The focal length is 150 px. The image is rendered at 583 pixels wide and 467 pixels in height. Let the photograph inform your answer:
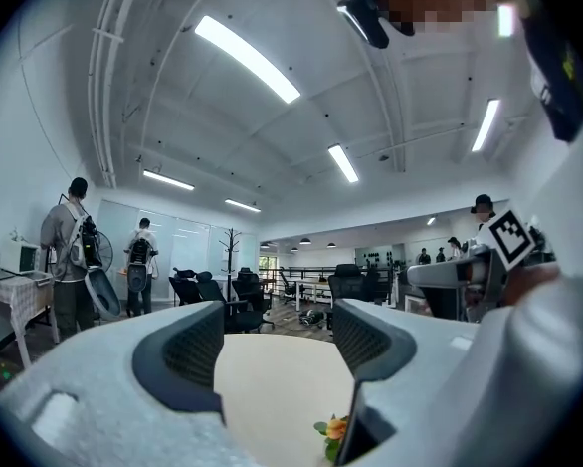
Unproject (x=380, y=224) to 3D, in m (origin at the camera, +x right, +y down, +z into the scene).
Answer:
(2.350, -0.230, 3.668)

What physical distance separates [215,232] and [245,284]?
3.181 metres

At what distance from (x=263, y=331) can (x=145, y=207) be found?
13.838 ft

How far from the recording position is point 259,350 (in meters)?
0.606

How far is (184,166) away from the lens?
3.135 metres

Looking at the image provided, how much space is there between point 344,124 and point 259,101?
64.46 inches

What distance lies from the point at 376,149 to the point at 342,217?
199.3 cm

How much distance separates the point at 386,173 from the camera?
3.653 m

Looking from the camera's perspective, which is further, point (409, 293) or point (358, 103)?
point (358, 103)

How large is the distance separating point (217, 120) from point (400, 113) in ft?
10.603

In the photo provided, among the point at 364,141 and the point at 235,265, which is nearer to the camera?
the point at 364,141

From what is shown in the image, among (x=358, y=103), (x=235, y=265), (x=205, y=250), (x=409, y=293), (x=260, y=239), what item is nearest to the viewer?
(x=409, y=293)

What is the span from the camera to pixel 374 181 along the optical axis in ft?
12.590

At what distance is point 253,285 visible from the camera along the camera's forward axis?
2.163 m

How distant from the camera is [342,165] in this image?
244.7cm

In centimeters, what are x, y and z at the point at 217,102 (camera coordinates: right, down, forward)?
(-124.8, -227.4, 190.3)

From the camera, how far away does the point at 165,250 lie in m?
3.340

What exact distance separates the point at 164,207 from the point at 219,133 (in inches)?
102.97

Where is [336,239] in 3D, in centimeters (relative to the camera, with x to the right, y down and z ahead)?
(156.2, 20.7, 508.6)

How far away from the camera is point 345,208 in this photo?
421.7 centimetres

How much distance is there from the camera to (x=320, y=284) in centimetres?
321.5

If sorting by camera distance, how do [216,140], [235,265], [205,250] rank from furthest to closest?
[235,265] > [205,250] > [216,140]
